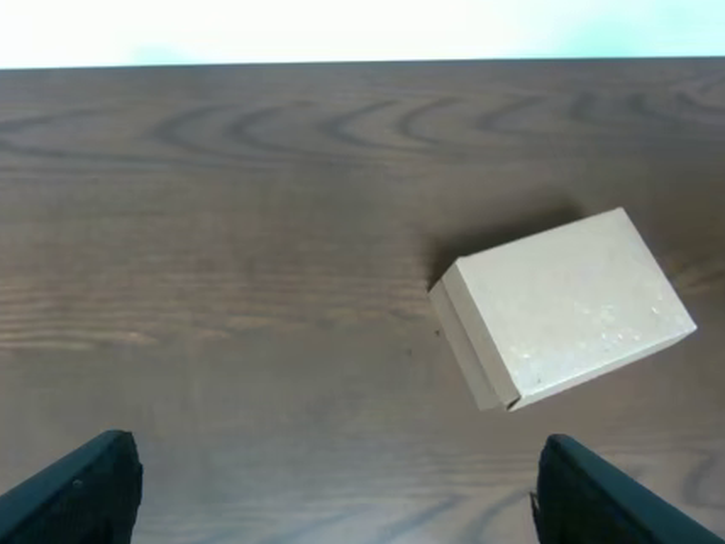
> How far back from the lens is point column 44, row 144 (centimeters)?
61.4 cm
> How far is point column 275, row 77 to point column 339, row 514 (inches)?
20.5 in
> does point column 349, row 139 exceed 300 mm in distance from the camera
Yes
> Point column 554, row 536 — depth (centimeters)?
8.9 cm
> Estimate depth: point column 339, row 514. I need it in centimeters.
51.9 cm
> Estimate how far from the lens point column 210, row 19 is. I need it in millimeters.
618 mm
